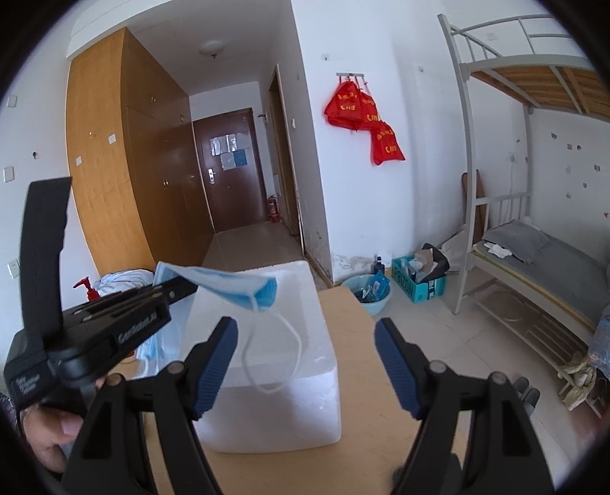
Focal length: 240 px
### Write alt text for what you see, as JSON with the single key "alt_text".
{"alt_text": "A gripper holds a blue face mask over a white foam box on a table, in a room with a bunk bed, a wooden wardrobe and red bags hanging on the wall."}

### Can you tell how far the surface at 479,162 is from the camera?
1.58 metres.

### If you measured from the camera, would the surface at 458,294 or the surface at 159,123 be closer?
The surface at 458,294.

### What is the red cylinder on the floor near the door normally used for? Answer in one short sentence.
It looks like a fire extinguisher, which is used to put out small fires.

### what is distance of the teal crate at 417,281 to the camera
1.50 metres.

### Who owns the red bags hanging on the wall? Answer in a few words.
Can't tell from the photo.

### How much is the distance from the teal crate at 417,281 to the surface at 136,233?
2.00 metres.

